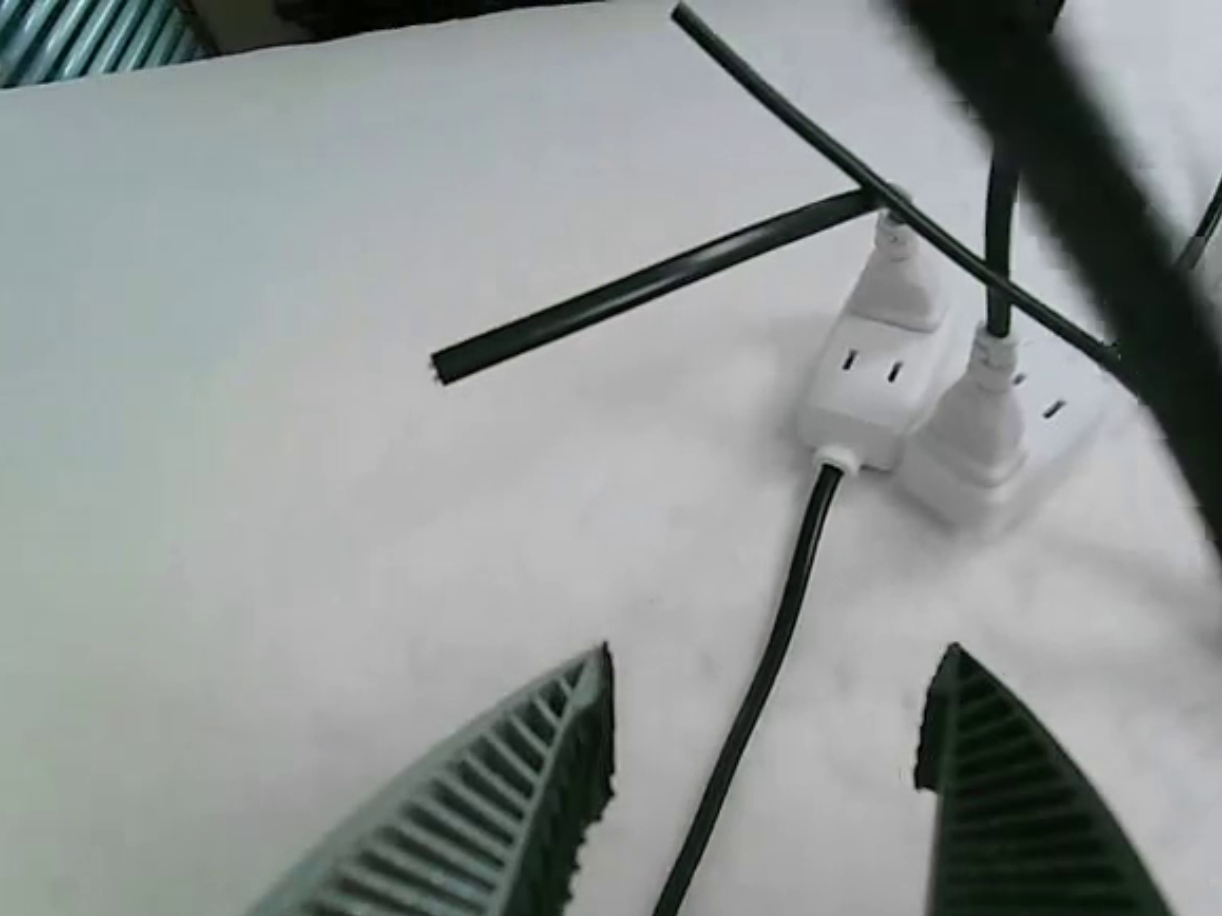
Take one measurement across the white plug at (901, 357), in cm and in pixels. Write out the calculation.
Physical span ≈ 3.2 cm
Endpoints: (834, 328), (942, 375)
Apparent span = √((942 - 834)² + (375 - 328)²) = 118 px
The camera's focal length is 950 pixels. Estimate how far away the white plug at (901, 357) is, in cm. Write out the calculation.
Depth = focal length × physical span / apparent span = 950 × 3.2 / 118 = 25.8 cm
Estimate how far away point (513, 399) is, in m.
0.290
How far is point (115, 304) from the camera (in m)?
0.341
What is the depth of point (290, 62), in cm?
42.7
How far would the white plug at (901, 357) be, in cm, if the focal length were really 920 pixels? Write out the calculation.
Depth = focal length × physical span / apparent span = 920 × 3.2 / 118 = 24.9 cm
